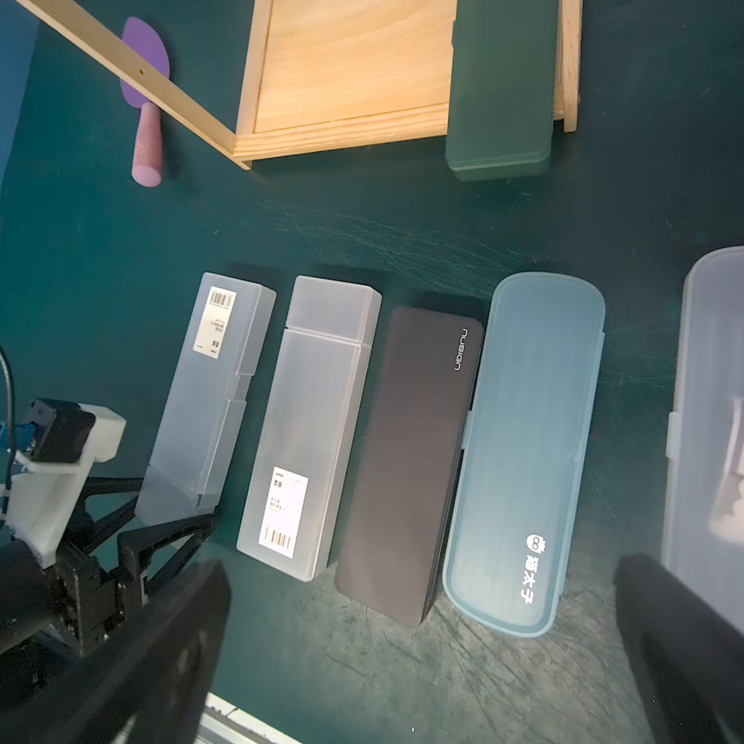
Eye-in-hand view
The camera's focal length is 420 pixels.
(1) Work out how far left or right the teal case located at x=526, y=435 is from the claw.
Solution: 0.07 m to the right.
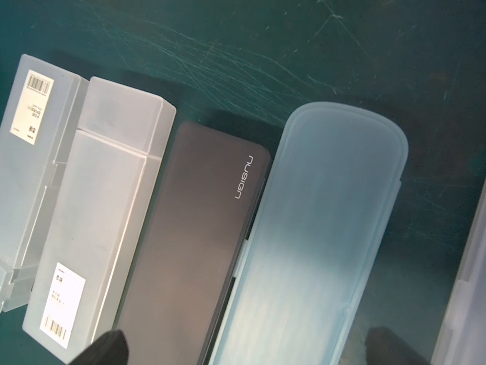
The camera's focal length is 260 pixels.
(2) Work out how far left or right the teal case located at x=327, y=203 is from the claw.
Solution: 0.05 m to the right.
